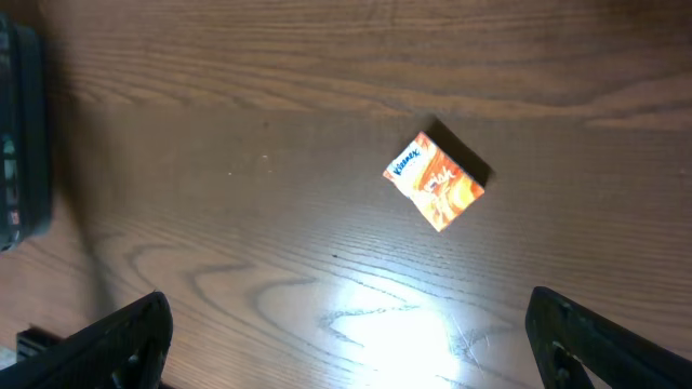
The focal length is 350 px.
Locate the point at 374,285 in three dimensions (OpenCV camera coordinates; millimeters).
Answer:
(32, 94, 355)

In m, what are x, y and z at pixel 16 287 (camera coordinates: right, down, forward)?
(-0.563, 0.164, 0.601)

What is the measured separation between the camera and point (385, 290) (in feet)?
1.15

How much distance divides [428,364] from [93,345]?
332 mm

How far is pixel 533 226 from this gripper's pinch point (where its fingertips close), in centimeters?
26.0

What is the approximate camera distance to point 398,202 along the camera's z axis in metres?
0.34

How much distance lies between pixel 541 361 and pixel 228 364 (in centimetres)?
43.1

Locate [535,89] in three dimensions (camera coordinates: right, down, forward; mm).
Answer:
(160, -86, 290)

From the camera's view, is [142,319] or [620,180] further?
[620,180]

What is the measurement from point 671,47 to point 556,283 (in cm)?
19.7

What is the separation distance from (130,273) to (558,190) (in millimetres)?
531

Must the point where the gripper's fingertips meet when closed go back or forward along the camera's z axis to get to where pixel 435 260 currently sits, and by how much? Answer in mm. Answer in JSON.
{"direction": "forward", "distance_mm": 236}

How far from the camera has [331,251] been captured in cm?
37.1

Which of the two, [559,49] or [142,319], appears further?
[559,49]

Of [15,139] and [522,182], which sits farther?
[15,139]

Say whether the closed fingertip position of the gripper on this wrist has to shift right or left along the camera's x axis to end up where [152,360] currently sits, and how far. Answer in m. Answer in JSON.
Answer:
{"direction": "left", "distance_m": 0.047}

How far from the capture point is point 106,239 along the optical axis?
0.50 m

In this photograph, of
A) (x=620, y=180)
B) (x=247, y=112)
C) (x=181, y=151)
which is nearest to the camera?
(x=620, y=180)

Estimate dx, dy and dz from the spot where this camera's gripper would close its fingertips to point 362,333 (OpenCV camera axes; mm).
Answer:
(21, 111, 269)

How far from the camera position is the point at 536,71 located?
0.947ft

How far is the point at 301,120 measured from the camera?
0.37 metres

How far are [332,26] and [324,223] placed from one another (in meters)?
0.20

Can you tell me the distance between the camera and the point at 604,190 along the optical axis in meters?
0.28

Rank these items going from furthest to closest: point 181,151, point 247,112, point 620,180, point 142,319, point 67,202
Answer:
point 67,202
point 181,151
point 247,112
point 620,180
point 142,319

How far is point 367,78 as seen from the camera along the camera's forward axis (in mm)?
343

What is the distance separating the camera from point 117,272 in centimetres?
50.1

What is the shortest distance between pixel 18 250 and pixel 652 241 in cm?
85.4
